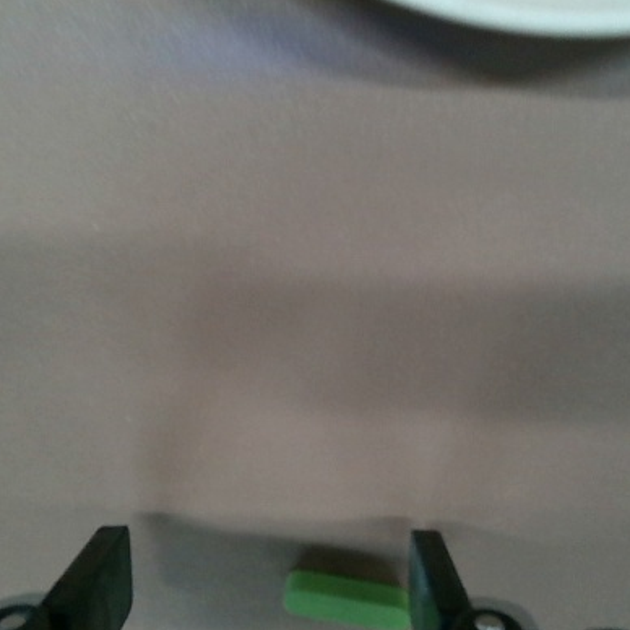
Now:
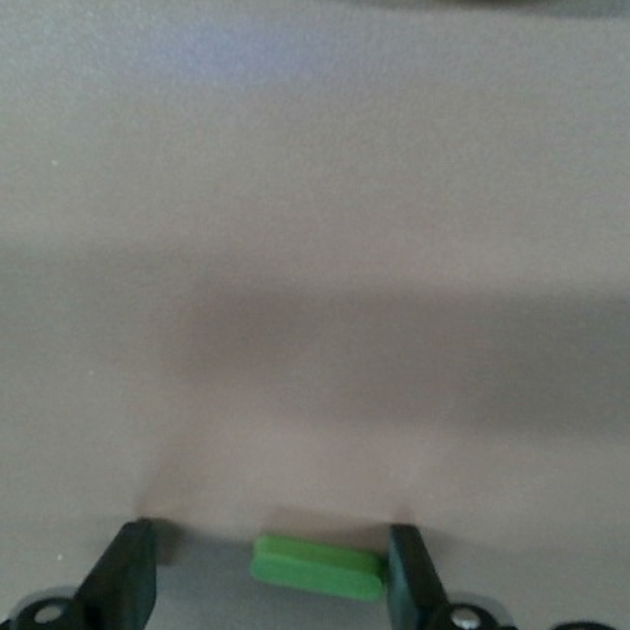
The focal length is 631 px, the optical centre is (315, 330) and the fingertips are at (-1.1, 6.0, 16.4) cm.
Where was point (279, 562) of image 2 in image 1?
[310, 597]
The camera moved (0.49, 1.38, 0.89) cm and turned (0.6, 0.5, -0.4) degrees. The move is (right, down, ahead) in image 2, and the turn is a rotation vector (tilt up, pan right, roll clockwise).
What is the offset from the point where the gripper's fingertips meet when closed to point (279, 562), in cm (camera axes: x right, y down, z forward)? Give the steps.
Match in image 1: (310, 597)
Lens distortion: small
Without the rotation = (310, 597) rotated by (-0.6, -0.5, 0.4) degrees = (303, 605)
Parallax in y = 605 - 562 = 43 px
Pixels from centre = 605 - 330 = 275 px
Depth = (focal length · move down - pixels from centre · move ahead) / parallax = (631 · 1.38 - 275 · 0.89) / 43 = (870.78 - 244.75) / 43 = 626.03 / 43 = 14.6 cm
Right of the camera = (x - centre x) · depth / focal length = (279 - 315) · 14.6 / 631 = -0.8 cm
Down from the camera = (y - centre y) · depth / focal length = (562 - 330) · 14.6 / 631 = 5.4 cm
Offset = (right, down, depth) - fingertips = (-0.8, 5.4, 14.6) - (-1.1, 6.0, 16.4) = (0.3, -0.6, -1.8) cm
Between the fingers? yes
